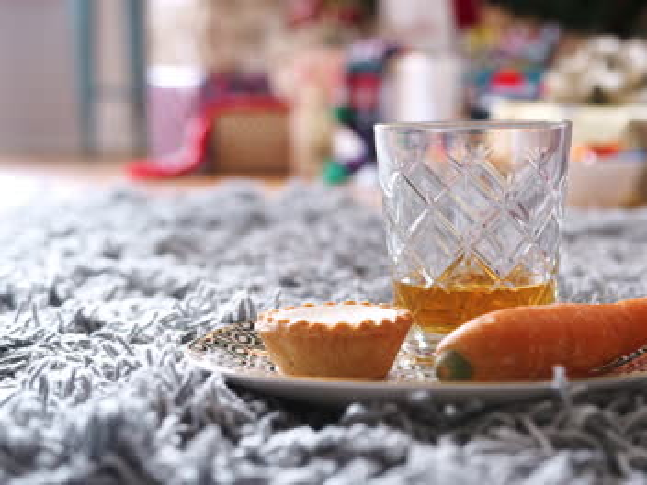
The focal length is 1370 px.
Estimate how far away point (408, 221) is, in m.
0.595
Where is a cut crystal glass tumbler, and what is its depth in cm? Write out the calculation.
Location: (471, 217)
Edge pixels: (434, 346), (497, 122)
Apparent size = sqrt((497 - 434)**2 + (346 - 122)**2) = 233 px
Physical size ~ 10.0 cm
Depth = focal length * physical size / apparent size = 1370 * 10.0 / 233 = 58.8 cm
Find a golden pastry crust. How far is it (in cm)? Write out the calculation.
Location: (335, 338)
Edge pixels: (263, 338), (405, 337)
Apparent size = sqrt((405 - 263)**2 + (338 - 337)**2) = 142 px
Physical size ~ 5.6 cm
Depth = focal length * physical size / apparent size = 1370 * 5.6 / 142 = 54.0 cm
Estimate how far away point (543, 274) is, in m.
0.597
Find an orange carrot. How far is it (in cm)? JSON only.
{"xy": [552, 338], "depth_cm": 53.7}
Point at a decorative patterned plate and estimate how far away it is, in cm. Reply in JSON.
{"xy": [418, 373], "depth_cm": 55.8}
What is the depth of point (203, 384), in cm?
53.9
